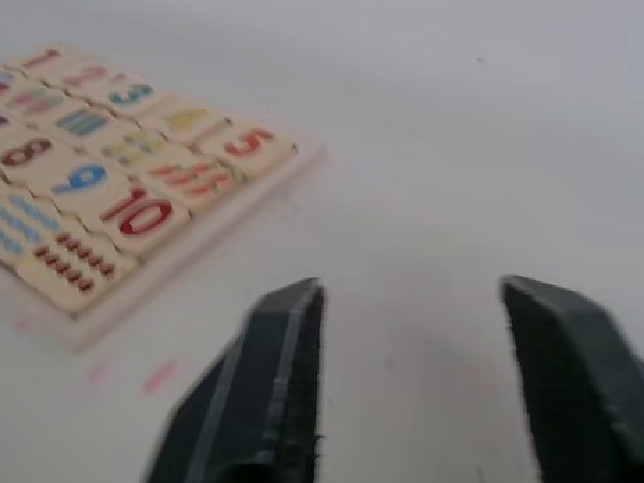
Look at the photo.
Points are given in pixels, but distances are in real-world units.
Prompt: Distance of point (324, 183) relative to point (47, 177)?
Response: The vector from point (47, 177) to point (324, 183) has a length of 114 millimetres.

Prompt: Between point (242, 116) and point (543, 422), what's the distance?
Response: Straight-line distance, point (242, 116) to point (543, 422): 218 millimetres.

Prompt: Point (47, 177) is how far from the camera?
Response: From the viewpoint of this photo, point (47, 177) is 232 millimetres away.

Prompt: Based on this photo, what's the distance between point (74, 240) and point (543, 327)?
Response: The Euclidean distance from point (74, 240) to point (543, 327) measures 175 millimetres.

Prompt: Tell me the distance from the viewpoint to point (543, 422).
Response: The camera depth at point (543, 422) is 77 millimetres.

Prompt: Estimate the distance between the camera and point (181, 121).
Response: Point (181, 121) lies at roughly 260 millimetres from the camera.

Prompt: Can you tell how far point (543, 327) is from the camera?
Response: Judging by eye, point (543, 327) is 78 millimetres from the camera.

